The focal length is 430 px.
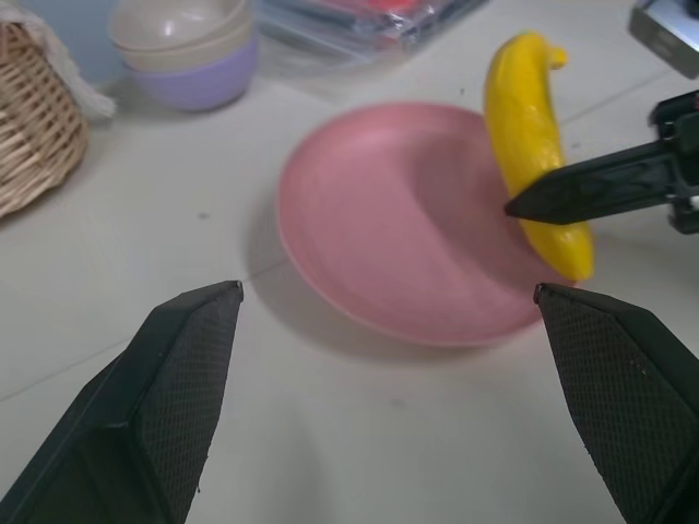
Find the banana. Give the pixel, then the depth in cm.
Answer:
(530,130), 22.2 cm

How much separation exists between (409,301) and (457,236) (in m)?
0.063

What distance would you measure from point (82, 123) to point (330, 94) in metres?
0.243

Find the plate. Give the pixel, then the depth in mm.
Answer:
(393, 219), 299 mm

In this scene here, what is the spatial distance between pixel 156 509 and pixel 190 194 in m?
0.322

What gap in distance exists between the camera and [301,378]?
0.765 feet

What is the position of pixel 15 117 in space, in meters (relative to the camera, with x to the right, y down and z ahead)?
(-0.268, -0.118, 0.345)

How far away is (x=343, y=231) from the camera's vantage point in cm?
29.5

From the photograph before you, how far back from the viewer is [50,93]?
0.385 meters

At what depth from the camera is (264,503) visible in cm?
19.7

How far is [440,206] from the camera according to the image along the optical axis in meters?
0.304

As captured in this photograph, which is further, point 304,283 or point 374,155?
point 374,155

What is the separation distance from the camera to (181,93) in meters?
0.413

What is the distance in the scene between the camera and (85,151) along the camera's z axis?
0.419 meters

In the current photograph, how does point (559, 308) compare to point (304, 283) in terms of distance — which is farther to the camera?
point (304, 283)

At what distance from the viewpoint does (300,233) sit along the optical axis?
0.287m

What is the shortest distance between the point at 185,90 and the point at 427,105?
23.2 cm

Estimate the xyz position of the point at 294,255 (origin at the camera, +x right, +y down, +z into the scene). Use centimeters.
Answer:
(-3.2, -0.4, 25.6)

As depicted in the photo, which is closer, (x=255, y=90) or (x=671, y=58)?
(x=671, y=58)
